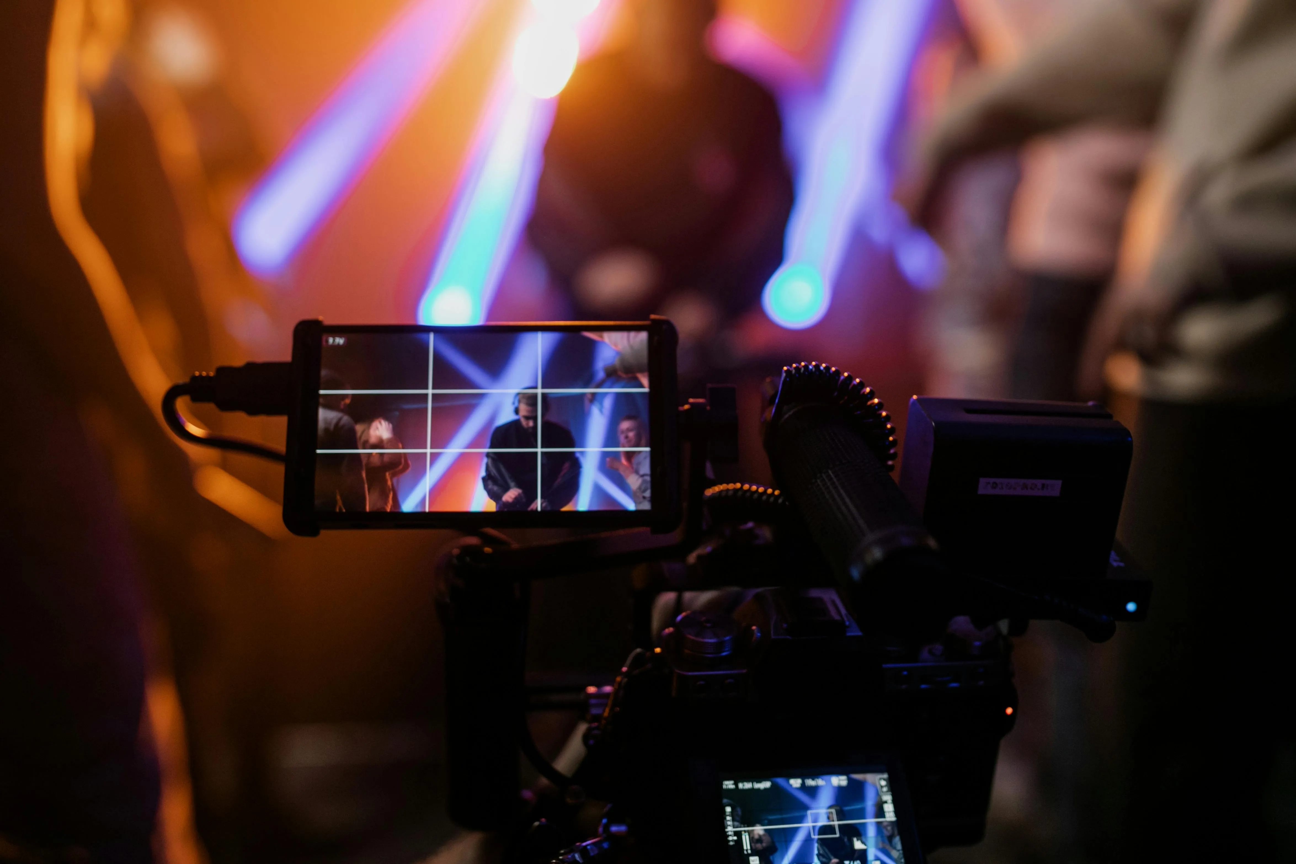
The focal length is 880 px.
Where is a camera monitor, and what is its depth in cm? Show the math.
Pixel: (484, 425)
Endpoints: (289, 433), (674, 417)
Span in pixels = √((674 - 289)² + (433 - 417)²) = 385 px
True span ≈ 14.0 cm
Depth = focal length × true span / span in pixels = 880 × 14.0 / 385 = 32.0 cm
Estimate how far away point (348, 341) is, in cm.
31.9
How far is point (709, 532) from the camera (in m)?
0.336
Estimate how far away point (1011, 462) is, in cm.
28.0
